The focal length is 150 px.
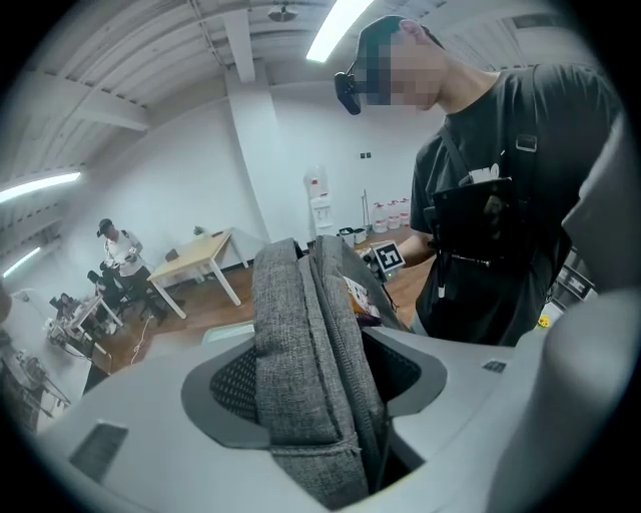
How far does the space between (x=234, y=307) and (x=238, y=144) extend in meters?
2.190

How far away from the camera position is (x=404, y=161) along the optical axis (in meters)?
2.491

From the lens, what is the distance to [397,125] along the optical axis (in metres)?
2.138

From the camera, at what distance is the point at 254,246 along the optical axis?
7.858 ft

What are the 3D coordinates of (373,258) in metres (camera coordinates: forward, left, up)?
(0.360, -0.138, -0.016)

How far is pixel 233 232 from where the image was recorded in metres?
2.208

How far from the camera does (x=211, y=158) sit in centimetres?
167.3

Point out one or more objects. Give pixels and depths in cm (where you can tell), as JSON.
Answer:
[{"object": "light wooden table", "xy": [195, 254], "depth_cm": 148.5}, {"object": "tall white appliance", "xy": [317, 213], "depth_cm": 224.1}, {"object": "overhead lamp", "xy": [338, 22]}, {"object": "side lamp", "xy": [40, 184]}]

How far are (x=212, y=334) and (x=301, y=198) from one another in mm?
2196

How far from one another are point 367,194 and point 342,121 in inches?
51.92

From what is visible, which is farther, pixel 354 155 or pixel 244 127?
pixel 354 155

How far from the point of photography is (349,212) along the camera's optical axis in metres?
2.666

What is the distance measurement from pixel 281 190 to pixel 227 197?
2.712 feet

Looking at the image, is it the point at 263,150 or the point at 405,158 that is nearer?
the point at 263,150

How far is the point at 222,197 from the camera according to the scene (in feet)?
6.399

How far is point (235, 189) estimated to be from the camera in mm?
1962

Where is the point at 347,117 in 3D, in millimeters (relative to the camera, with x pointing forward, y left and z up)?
(1929, -477, 2140)

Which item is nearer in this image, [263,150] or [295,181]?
[263,150]
